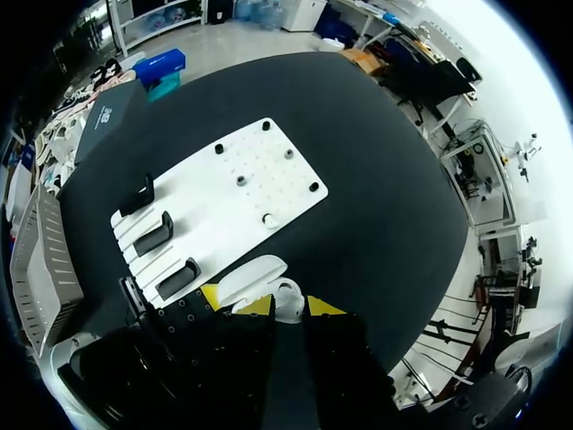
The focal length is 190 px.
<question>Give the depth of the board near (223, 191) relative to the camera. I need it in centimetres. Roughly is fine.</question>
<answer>Looks like 24 centimetres.</answer>
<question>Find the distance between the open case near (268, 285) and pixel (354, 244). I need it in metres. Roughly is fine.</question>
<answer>About 0.19 metres, straight-line.</answer>
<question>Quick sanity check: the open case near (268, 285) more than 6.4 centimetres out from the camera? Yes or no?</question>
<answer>yes</answer>
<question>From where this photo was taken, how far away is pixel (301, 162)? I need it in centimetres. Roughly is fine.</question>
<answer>Approximately 27 centimetres.</answer>
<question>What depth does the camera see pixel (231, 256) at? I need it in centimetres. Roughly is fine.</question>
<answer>I'd say 23 centimetres.</answer>
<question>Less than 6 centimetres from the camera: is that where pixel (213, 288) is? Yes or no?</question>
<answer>no</answer>
